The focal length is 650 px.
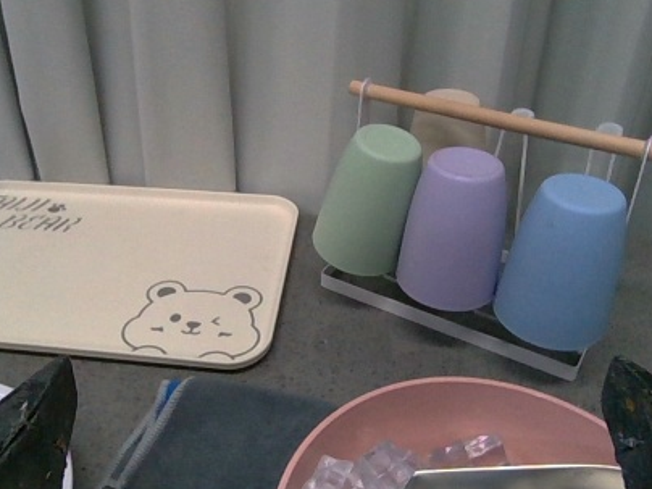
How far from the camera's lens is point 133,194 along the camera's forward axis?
0.723 meters

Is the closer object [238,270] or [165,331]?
[165,331]

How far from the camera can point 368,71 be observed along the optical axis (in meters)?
0.631

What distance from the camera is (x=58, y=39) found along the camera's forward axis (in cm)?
61.9

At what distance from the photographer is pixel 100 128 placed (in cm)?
70.6

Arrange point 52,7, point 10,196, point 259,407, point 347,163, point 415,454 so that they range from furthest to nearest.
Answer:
point 10,196 → point 52,7 → point 347,163 → point 259,407 → point 415,454

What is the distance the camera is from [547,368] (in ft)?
1.687

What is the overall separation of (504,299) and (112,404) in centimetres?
29.6

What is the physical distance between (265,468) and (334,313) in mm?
189

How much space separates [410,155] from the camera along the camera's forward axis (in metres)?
0.483

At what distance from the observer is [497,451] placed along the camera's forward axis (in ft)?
1.169

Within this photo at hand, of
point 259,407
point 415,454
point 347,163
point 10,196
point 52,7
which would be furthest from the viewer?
point 10,196

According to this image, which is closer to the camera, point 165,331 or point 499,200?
point 499,200

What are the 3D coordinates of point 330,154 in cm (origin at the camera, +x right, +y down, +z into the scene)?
(0.3, -9.4, 67.0)

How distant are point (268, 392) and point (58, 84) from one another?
16.09 inches

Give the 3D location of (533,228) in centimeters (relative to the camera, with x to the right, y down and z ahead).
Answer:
(13.8, -1.1, 44.1)

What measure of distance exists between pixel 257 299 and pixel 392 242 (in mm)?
140

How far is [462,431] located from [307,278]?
269 mm

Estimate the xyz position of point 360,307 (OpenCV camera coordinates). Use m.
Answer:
(0.030, 0.056, 0.577)

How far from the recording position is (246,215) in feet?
2.305

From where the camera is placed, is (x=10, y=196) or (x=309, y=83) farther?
(x=10, y=196)

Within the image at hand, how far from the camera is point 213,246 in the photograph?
0.647m

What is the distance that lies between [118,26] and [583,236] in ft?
1.589
